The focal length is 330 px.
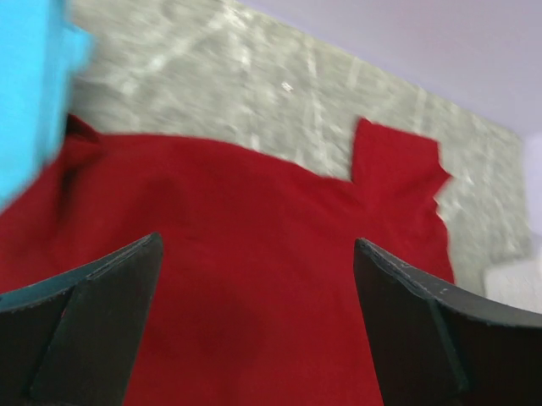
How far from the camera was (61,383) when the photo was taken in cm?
8.0

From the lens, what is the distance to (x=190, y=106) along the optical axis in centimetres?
35.0

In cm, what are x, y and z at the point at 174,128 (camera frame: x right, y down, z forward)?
(-9.7, -7.8, 33.8)

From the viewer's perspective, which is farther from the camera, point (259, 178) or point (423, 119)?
point (423, 119)

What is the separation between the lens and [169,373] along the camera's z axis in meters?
0.295

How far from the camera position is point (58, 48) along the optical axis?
21.0 centimetres

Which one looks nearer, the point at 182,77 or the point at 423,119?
the point at 182,77

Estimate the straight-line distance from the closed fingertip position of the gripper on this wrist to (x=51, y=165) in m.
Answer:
0.149

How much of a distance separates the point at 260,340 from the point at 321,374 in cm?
9.0

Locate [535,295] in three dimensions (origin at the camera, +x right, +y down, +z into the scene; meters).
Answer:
(0.379, 0.129, 0.467)

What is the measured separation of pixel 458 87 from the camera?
56.4cm

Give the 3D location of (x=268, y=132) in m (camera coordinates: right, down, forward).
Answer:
(-0.001, -0.087, 0.395)

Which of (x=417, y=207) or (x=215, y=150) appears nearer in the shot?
(x=215, y=150)

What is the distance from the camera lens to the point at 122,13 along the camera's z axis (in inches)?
12.99

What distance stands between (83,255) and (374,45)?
1.497 ft

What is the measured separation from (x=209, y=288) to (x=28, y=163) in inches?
7.50

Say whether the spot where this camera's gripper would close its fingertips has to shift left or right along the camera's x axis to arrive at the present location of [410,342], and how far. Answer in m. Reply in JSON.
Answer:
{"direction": "right", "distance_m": 0.043}

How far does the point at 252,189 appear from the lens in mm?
367

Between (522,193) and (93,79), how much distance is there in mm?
796

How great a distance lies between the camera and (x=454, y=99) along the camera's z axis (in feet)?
1.971

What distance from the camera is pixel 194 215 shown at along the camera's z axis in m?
0.329

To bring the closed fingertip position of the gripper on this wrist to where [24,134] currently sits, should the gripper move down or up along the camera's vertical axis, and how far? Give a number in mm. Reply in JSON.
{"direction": "up", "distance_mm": 59}

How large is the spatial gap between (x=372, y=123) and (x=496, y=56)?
21.2cm

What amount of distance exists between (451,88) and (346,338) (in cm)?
45.8

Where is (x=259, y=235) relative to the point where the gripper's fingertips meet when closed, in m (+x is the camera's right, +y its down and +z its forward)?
(-0.005, 0.016, 0.213)

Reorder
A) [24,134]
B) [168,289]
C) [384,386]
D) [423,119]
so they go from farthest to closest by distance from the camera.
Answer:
[423,119], [168,289], [24,134], [384,386]

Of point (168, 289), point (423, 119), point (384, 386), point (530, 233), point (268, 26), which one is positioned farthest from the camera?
point (530, 233)
